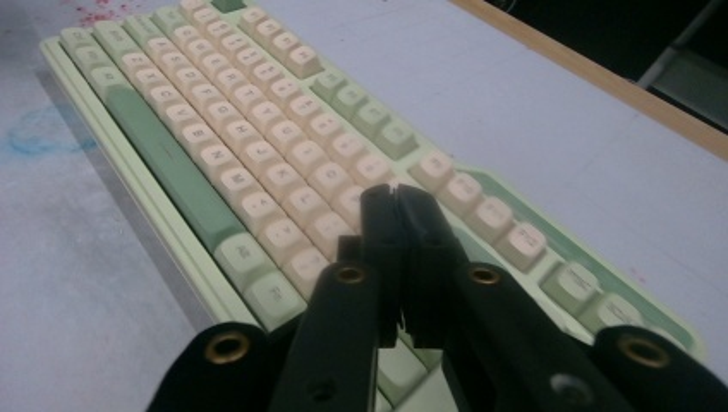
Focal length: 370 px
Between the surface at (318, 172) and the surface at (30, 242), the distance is 5.4 inches.
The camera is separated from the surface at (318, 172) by 7.3 inches.
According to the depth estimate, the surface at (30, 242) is 6.7 inches from the camera.
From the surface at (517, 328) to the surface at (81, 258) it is 7.5 inches.
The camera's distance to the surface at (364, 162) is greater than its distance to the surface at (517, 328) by 5.1 inches.
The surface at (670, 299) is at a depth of 8.3 inches.
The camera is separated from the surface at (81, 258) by 6.7 inches.
